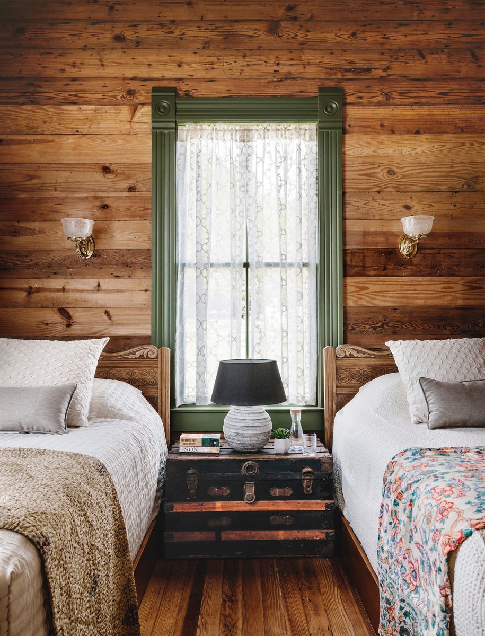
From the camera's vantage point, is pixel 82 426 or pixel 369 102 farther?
pixel 369 102

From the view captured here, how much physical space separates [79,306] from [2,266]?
1.66 feet

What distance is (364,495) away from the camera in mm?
1846

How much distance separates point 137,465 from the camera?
6.30ft

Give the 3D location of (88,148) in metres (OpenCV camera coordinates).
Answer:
(-0.91, -1.00, 2.74)

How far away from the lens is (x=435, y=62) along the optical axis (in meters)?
2.76

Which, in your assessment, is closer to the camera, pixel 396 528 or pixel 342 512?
pixel 396 528

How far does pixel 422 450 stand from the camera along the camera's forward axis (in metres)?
1.60

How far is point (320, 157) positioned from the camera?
2.73 m

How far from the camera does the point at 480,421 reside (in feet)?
6.37

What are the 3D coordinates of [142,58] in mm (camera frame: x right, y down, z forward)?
(-594, -1538, 2746)

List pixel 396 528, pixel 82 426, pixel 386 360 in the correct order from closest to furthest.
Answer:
pixel 396 528, pixel 82 426, pixel 386 360

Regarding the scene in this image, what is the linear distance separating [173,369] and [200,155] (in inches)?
50.3

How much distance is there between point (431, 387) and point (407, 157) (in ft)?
4.74

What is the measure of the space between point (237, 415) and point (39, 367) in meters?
0.97

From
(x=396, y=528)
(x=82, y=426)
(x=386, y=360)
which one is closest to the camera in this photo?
(x=396, y=528)

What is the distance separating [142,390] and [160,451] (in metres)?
0.43

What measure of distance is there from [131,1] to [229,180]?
1.21 metres

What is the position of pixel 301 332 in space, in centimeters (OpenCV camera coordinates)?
(34, 8, 271)

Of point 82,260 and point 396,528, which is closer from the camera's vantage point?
point 396,528

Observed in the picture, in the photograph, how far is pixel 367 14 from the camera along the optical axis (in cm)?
276

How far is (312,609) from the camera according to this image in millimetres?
1817

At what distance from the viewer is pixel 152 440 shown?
2.21m
